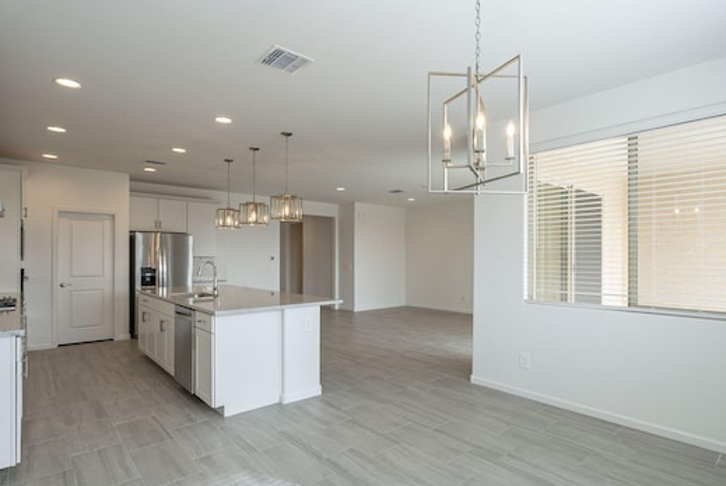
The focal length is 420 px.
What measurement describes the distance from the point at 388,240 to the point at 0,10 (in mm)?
8498

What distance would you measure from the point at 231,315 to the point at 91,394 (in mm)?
1694

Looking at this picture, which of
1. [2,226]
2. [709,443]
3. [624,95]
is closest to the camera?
[709,443]

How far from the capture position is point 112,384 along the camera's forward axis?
4.20 meters

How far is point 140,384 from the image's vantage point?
420cm

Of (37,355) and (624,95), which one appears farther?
(37,355)

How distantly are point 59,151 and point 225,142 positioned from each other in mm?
2150

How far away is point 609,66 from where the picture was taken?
282 cm

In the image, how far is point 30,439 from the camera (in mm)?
2971

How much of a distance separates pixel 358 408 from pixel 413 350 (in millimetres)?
2238

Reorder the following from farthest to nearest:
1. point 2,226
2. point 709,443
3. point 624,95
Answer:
point 2,226, point 624,95, point 709,443

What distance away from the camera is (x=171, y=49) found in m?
2.71

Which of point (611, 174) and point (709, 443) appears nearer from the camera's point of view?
point (709, 443)

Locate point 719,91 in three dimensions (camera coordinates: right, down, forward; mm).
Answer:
(2363, -997, 2682)

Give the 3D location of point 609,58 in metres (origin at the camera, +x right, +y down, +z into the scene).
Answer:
(1.62, -1.21, 2.70)

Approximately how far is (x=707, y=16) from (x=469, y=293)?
23.9 feet

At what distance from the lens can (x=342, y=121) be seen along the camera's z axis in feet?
13.2

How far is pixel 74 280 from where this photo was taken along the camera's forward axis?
6017 millimetres

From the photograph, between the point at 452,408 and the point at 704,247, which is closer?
the point at 704,247

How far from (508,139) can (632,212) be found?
2.13 m

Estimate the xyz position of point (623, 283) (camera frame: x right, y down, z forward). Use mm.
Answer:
(2043, 320, 3175)

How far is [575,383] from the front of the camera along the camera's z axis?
3.33 metres

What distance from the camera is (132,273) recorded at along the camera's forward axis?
6.42 meters
